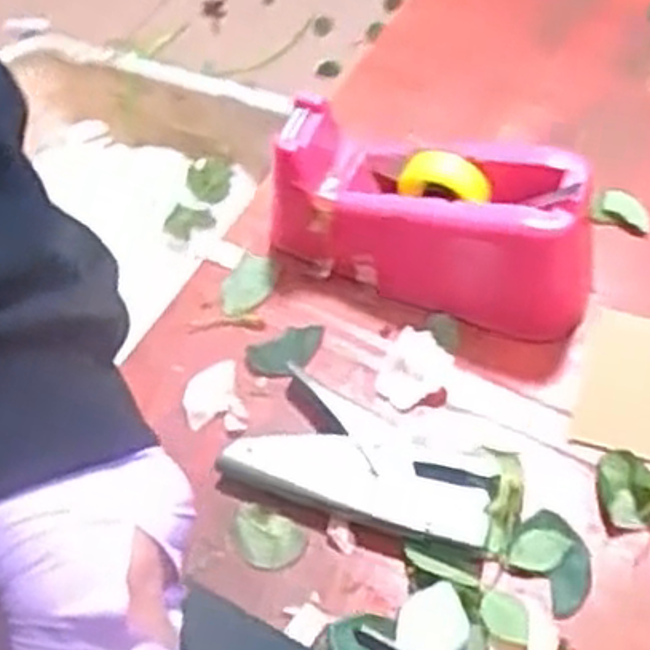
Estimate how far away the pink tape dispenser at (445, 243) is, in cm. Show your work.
Opposite edges: (272, 187), (593, 256)
Physical size: about 20.3 cm
Size in the image = sqrt((593 - 272)^2 + (256 - 187)^2) = 328 px
Focal length: about 1030 px
Distance from the camera = focal length * physical size / size in the image = 1030 * 20.3 / 328 = 63.7 cm
